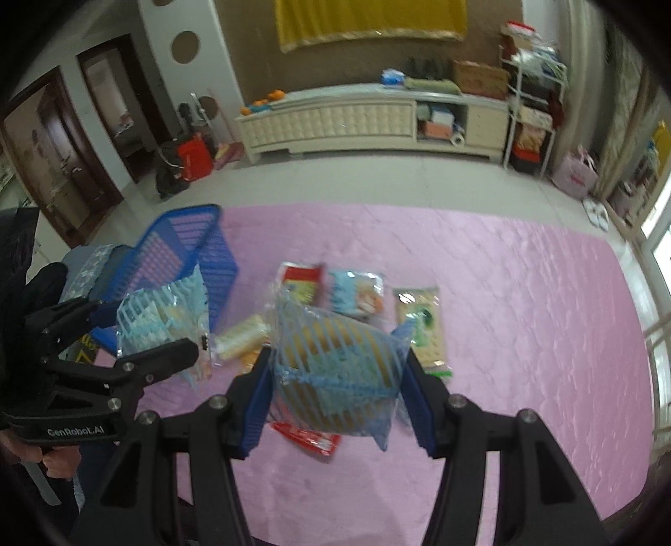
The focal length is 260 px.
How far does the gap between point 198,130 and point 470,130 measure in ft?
6.173

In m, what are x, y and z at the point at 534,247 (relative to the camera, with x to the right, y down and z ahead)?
(0.361, -0.070, 0.363)

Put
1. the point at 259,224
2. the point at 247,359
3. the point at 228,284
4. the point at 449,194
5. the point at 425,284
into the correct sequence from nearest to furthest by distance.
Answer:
the point at 247,359 < the point at 425,284 < the point at 228,284 < the point at 259,224 < the point at 449,194

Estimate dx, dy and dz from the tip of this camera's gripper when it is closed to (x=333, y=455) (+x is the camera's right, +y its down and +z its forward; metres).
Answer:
(-0.005, 0.154, 0.113)

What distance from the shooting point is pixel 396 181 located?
3.989 feet

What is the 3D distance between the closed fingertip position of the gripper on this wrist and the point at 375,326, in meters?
0.207

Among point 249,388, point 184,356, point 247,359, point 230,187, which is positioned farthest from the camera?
point 230,187

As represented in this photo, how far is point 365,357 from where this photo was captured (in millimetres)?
102

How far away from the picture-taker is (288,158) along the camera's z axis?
1.534 m

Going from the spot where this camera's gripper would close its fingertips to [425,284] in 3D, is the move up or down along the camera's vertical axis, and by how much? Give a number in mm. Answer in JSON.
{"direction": "up", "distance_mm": 38}

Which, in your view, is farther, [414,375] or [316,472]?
[316,472]

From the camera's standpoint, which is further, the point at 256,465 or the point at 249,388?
the point at 256,465

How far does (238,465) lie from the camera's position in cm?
24.2

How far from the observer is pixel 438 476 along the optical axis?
0.208 m

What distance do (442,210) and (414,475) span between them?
43.0 cm

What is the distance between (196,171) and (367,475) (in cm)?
206.9

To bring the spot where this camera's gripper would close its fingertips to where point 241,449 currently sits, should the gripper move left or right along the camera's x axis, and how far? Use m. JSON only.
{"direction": "left", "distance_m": 0.029}

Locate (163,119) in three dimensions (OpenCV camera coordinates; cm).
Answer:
(-219.0, -209.3, 217.7)

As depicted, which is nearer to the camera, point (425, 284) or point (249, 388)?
point (249, 388)

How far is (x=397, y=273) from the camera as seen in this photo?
37.4cm

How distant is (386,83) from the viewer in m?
1.096

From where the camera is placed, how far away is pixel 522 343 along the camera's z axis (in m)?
0.277

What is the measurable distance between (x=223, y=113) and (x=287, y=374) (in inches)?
85.14

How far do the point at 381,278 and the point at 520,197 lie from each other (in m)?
1.256

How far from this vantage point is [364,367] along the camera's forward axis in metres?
0.101

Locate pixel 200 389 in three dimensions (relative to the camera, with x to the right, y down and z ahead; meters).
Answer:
(-0.194, 0.147, 0.307)

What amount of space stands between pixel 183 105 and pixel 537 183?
2.529 metres
